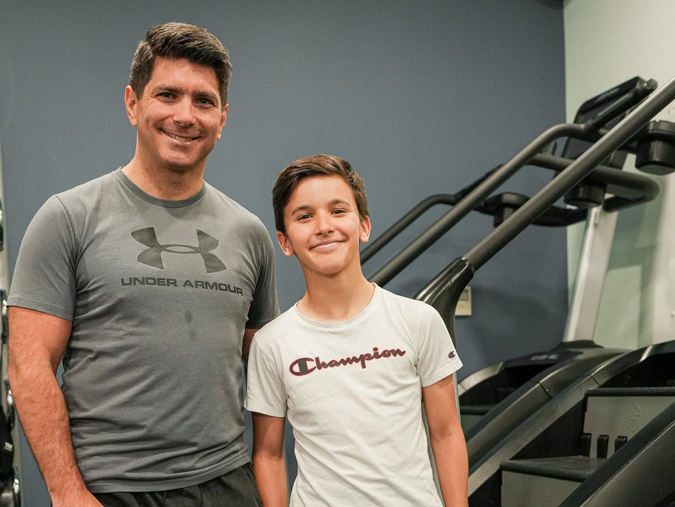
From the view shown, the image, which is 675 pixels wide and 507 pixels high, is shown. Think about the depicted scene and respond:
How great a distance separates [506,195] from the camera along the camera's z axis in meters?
2.93

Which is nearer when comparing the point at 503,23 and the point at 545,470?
the point at 545,470

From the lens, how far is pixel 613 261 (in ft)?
11.6

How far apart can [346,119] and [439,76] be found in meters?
0.54

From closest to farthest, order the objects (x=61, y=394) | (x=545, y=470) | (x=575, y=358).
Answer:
(x=61, y=394), (x=545, y=470), (x=575, y=358)

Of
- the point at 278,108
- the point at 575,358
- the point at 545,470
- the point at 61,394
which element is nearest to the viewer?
the point at 61,394

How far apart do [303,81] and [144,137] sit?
2.12m

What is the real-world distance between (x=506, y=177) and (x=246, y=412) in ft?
4.98

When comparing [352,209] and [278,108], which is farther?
[278,108]

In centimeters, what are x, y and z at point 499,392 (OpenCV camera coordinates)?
(69, 59, 316)

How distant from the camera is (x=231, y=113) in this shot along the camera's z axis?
10.8 feet

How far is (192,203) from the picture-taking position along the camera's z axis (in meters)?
1.39

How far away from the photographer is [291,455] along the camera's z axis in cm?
319

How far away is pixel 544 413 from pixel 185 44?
5.94 feet

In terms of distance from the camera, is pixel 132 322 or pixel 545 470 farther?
pixel 545 470

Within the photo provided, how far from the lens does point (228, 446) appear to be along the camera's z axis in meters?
1.32

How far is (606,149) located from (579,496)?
1.02 metres

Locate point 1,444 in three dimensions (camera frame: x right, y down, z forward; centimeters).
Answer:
(-108, 61, 238)

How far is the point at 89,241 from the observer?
1263 millimetres

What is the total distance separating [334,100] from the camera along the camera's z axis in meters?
3.45

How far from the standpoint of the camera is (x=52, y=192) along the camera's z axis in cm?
300

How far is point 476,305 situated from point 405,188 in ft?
2.16

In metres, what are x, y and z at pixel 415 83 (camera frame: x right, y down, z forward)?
(0.37, -0.82, 3.59)
